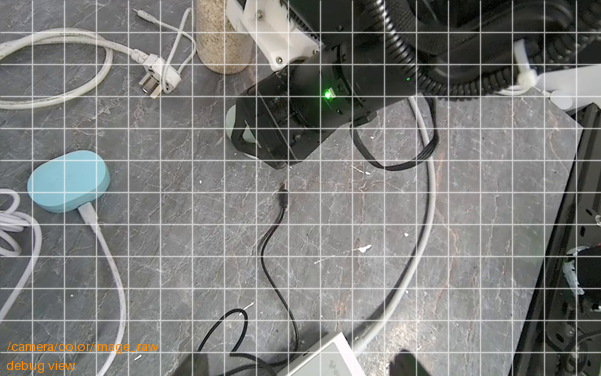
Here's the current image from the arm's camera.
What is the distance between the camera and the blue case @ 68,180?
28.3 centimeters.
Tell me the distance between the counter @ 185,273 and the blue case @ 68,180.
12.4 centimeters.
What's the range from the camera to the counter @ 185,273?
30.5 centimeters.
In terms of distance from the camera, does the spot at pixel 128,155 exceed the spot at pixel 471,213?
No.
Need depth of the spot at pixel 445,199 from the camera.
40.9 centimeters.
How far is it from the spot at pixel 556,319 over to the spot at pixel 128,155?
48.3 centimeters.
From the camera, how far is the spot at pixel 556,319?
37.7 centimeters.
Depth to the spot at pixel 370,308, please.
33.8 centimeters.
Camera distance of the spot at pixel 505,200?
43.3 centimeters.
